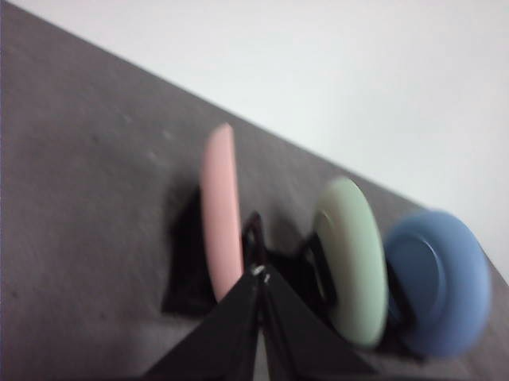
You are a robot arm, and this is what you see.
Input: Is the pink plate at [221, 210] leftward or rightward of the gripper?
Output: Left
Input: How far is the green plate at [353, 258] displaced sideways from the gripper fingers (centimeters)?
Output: 8.9 centimetres right
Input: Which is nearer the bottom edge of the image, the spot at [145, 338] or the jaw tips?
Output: The spot at [145, 338]
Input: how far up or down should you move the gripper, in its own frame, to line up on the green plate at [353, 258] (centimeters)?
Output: 11.3 centimetres down
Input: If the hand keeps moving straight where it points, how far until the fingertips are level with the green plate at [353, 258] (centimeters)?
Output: 20.0 centimetres
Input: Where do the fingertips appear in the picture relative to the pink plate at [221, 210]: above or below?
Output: Below
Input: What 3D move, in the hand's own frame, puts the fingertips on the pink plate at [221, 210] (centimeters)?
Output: 3.1 centimetres left / 4.1 centimetres down / 15.0 centimetres forward
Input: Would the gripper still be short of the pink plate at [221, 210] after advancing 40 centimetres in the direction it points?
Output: Nope
